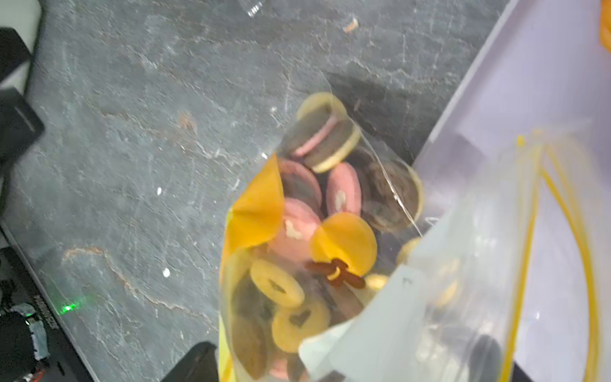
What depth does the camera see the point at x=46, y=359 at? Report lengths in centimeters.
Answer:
39.9cm
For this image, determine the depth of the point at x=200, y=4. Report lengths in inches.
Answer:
9.7in
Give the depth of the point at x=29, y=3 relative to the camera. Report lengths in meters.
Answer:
0.344m
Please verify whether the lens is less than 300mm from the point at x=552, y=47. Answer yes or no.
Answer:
yes
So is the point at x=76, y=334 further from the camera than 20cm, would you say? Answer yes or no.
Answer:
yes
